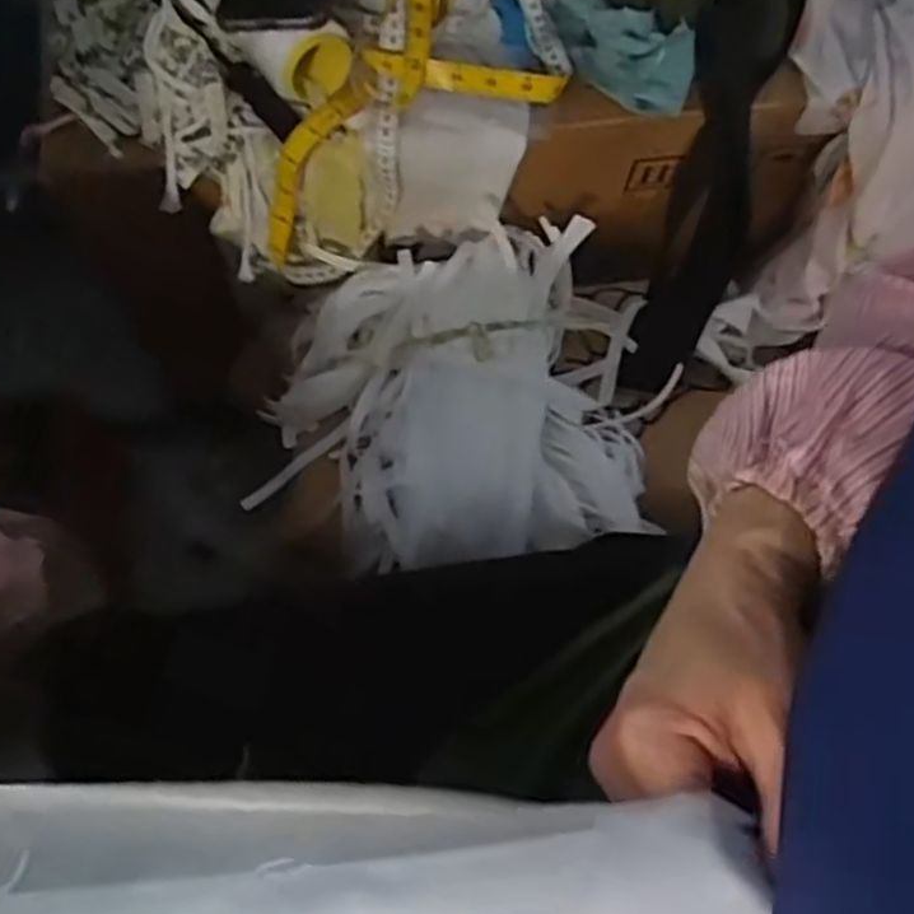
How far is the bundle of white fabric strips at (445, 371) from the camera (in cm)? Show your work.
Edges: (242, 503), (639, 503)
Physical span ≈ 29.1 cm
Apparent span = 639 - 242 = 397 px
Focal length ≈ 900 px
Distance = focal length * physical span / apparent span = 900 * 29.1 / 397 = 66.0 cm
